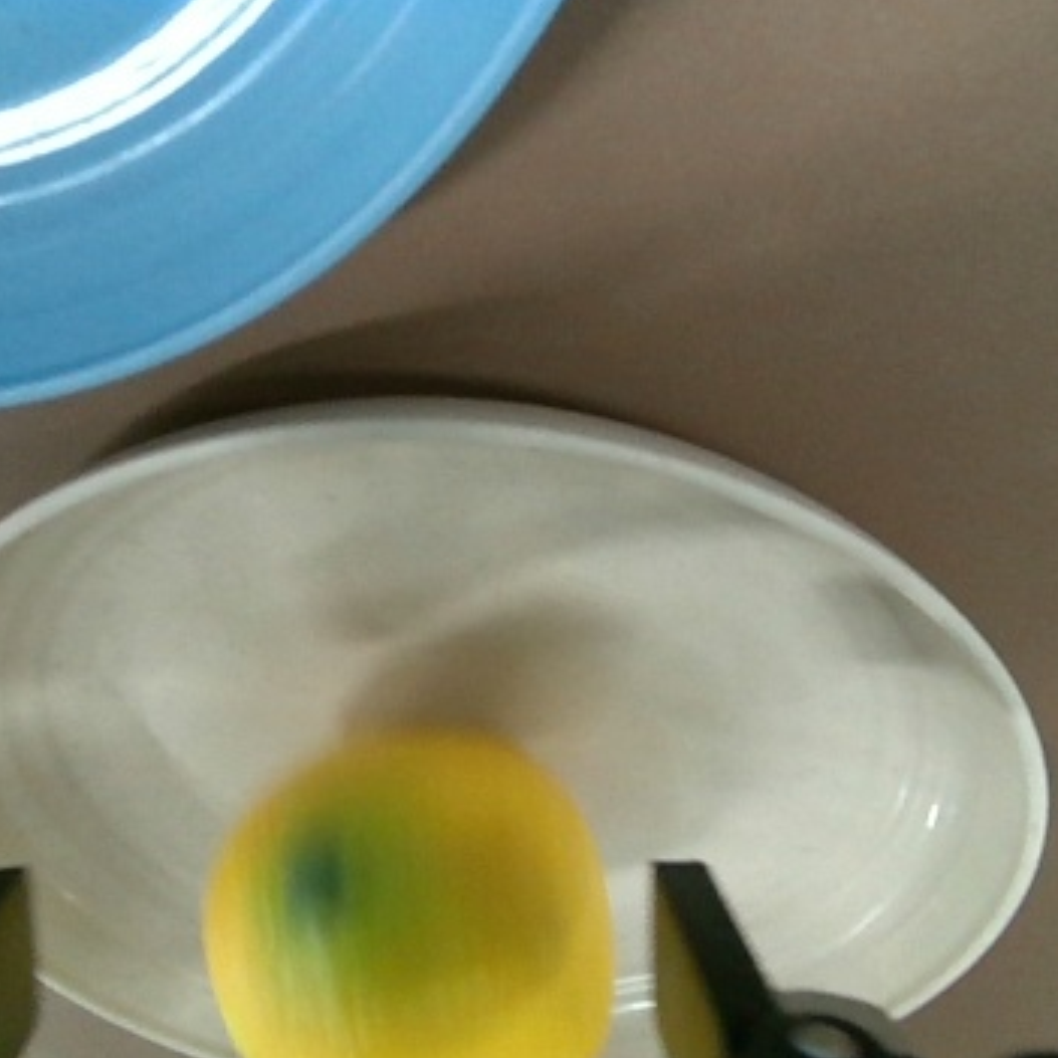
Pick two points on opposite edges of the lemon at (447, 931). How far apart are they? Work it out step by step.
Real span: about 6.3 cm
Opposite edges: (212, 990), (607, 892)
Span in pixels = sqrt((607 - 212)^2 + (990 - 892)^2) = 407 px
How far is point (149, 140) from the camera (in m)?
0.131
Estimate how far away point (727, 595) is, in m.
0.164
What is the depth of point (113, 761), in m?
0.215
